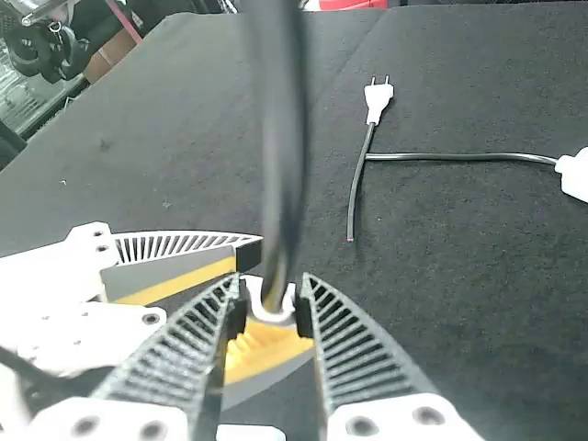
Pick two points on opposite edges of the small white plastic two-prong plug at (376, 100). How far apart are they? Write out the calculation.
True size ≈ 1.9 cm
Opposite edges: (366, 101), (389, 99)
Size in the image = sqrt((389 - 366)^2 + (101 - 99)^2) = 23 px
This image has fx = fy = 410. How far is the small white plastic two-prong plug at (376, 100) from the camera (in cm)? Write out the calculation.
Depth = focal length * true size / size in the image = 410 * 1.9 / 23 = 33.9 cm
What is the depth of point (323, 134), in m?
0.342
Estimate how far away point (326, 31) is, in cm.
42.3
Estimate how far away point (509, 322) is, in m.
0.216
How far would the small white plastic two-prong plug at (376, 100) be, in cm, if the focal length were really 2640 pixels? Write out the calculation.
Depth = focal length * true size / size in the image = 2640 * 1.9 / 23 = 218.1 cm
